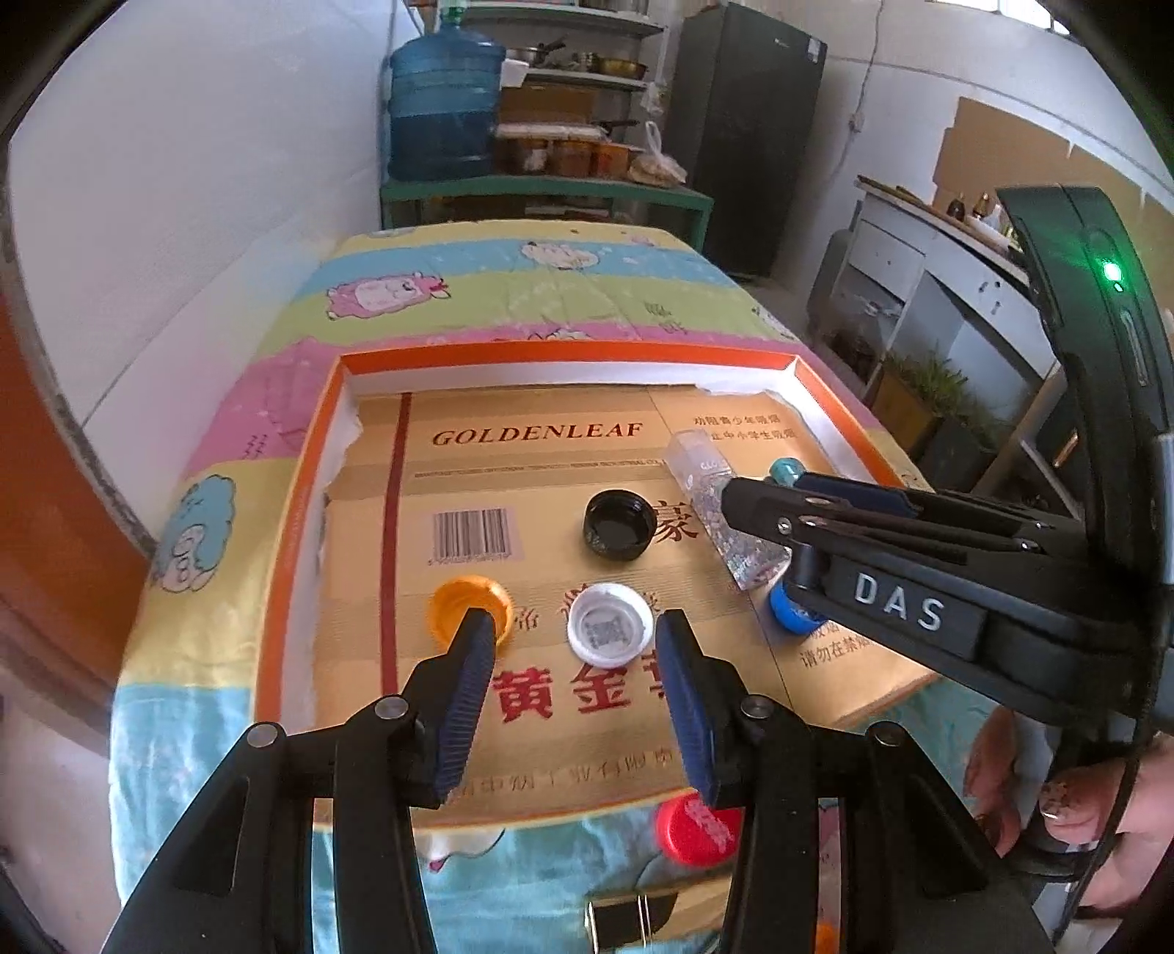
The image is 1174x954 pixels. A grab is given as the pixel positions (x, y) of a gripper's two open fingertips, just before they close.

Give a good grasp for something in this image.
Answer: [[559, 514], [676, 545]]

